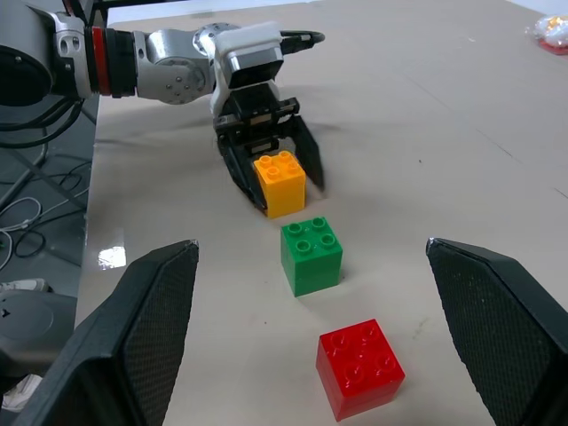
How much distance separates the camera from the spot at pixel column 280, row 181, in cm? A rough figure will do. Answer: 25 centimetres
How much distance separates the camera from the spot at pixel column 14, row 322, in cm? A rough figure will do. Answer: 35 centimetres
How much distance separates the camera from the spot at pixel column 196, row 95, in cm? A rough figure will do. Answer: 33 centimetres
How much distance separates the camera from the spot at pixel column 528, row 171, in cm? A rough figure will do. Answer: 30 centimetres
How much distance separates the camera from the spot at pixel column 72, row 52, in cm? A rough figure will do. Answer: 28 centimetres
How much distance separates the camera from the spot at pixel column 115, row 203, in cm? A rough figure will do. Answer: 29 centimetres
